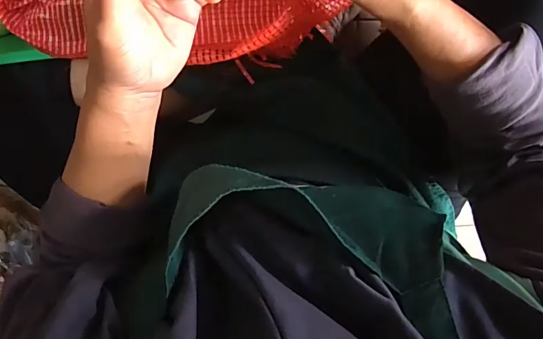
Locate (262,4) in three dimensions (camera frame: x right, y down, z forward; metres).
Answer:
(-0.004, -0.131, 0.320)

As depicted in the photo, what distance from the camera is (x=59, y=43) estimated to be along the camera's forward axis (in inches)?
11.70

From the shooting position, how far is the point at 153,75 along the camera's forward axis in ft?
0.87

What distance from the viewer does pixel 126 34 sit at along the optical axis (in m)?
0.22

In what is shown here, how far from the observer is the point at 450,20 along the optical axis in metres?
0.24

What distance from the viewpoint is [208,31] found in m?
0.31

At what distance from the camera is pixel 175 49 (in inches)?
10.87

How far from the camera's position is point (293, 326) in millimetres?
193

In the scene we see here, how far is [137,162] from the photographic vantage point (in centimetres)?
31.1

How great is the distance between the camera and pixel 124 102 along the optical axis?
0.876ft
